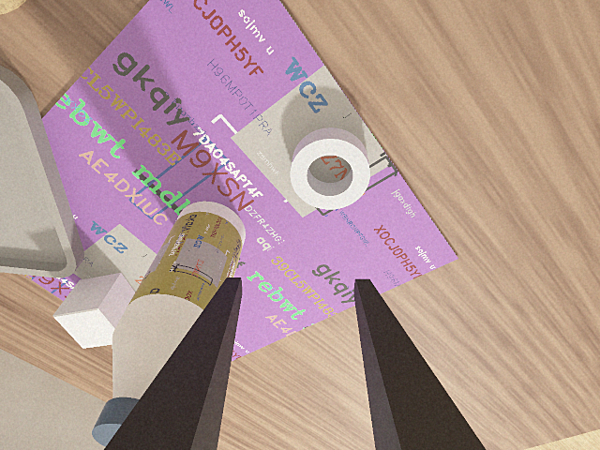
**Question:** What is the true 3D distance from the spot at pixel [447, 71] to the bottle at [169, 304]?
**Answer:** 220mm

**Question:** What depth would a depth sensor at the camera report for the bottle at [169, 304]?
**Answer:** 221mm

**Question:** How far into the scene is the spot at pixel [356, 187], counting from the camera?
**Answer:** 271mm

**Question:** The spot at pixel [528, 212] — depth?
**Answer:** 298mm

**Question:** What's the depth of the spot at pixel [272, 231] in this frame?
**Answer:** 322mm

